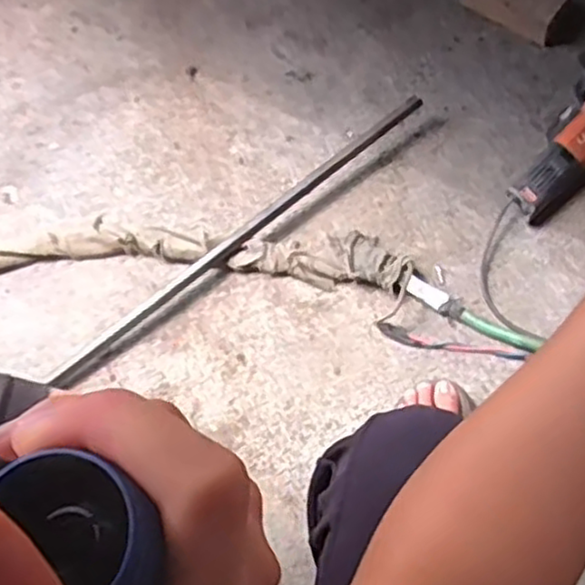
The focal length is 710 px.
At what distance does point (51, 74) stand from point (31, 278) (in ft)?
1.20

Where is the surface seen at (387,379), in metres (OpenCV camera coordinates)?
(0.130, 0.119, 0.952)

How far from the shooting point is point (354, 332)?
99.2 centimetres

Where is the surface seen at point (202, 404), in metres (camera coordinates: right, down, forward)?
(-0.118, 0.158, 1.006)

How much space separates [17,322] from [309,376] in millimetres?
431

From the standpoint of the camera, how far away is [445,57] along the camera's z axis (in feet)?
3.85

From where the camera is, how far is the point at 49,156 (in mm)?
1237

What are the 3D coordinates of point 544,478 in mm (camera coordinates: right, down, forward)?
(109, 80, 287)

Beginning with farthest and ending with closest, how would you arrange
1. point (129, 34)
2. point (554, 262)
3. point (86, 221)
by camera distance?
point (129, 34) → point (86, 221) → point (554, 262)

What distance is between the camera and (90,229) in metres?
1.12

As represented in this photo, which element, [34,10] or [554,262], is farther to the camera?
[34,10]

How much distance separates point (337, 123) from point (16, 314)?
54.4 centimetres

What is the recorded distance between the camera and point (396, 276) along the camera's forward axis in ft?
3.20

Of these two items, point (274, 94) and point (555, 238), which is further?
point (274, 94)

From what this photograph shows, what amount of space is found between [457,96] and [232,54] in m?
0.37

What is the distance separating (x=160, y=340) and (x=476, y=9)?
72.5 centimetres

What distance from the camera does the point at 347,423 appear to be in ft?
3.08

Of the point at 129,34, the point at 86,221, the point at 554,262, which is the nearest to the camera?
the point at 554,262

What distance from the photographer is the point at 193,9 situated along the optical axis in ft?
4.26

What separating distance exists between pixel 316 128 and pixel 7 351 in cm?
54.9

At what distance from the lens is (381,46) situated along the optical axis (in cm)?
120.2

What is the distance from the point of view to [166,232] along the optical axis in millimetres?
1092

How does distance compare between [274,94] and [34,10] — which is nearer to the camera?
[274,94]
